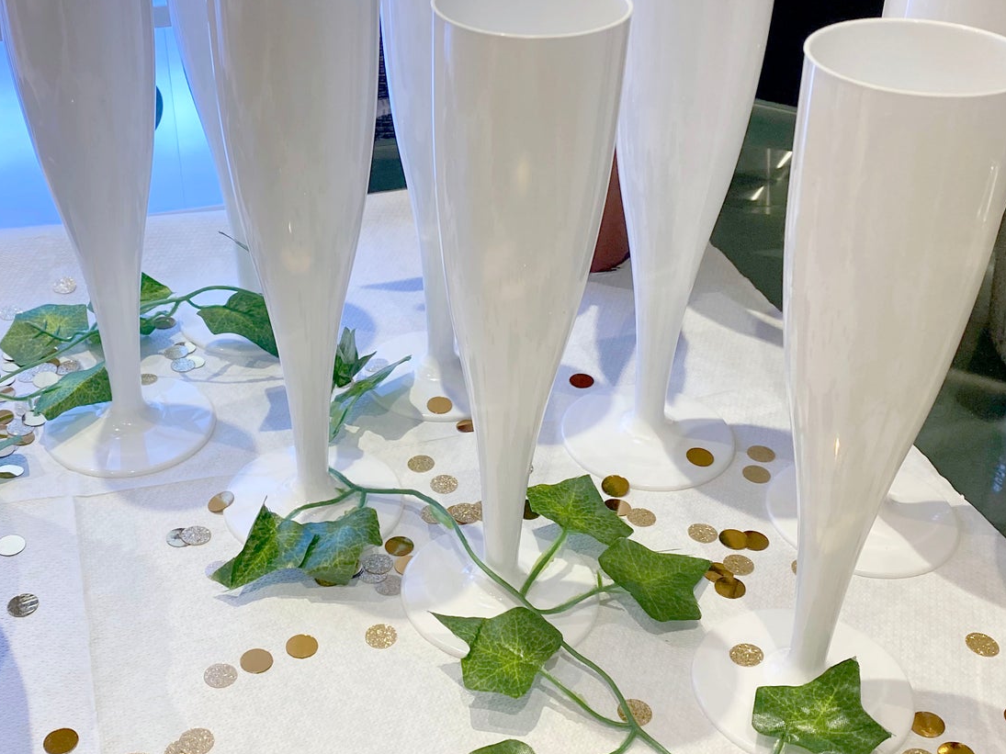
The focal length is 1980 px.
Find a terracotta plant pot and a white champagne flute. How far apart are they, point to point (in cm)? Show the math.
Terracotta plant pot: at (612, 227), depth ~ 80.0 cm
White champagne flute: at (874, 315), depth ~ 52.8 cm
Gap across the image ~ 5.7 cm
Depth gap = 80.0 - 52.8 = 27.2 cm
Total distance = sqrt(gap across the image**2 + depth gap**2) = sqrt(5.7**2 + 27.2**2) = 27.8 cm
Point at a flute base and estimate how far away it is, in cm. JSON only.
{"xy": [778, 670], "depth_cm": 60.8}
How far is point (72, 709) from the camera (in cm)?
59.5
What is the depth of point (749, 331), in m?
0.77
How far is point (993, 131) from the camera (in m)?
0.50
